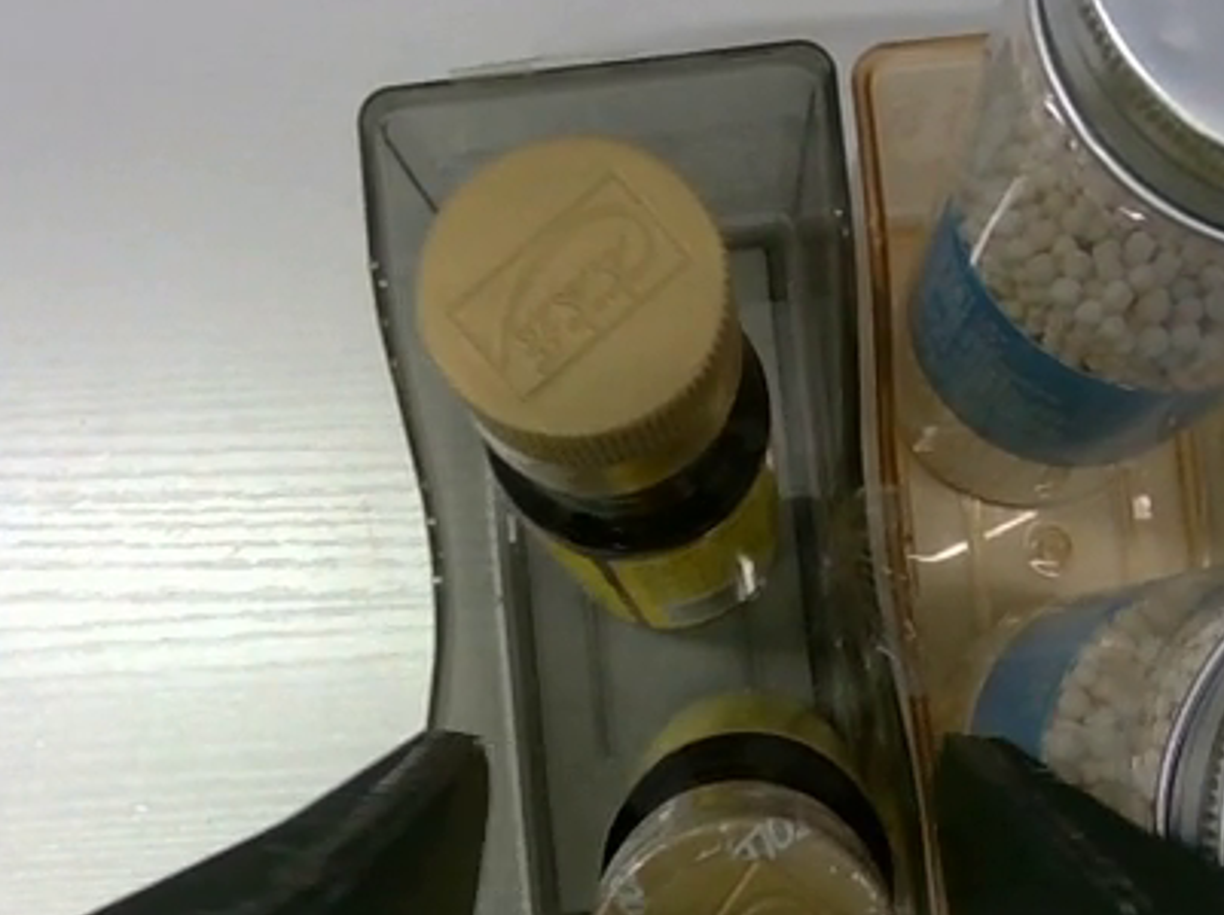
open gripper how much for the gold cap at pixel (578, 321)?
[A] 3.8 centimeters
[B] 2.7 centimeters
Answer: B
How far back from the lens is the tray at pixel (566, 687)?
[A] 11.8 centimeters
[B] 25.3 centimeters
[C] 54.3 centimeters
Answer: B
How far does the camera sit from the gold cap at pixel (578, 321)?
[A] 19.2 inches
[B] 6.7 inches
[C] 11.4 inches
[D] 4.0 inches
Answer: D
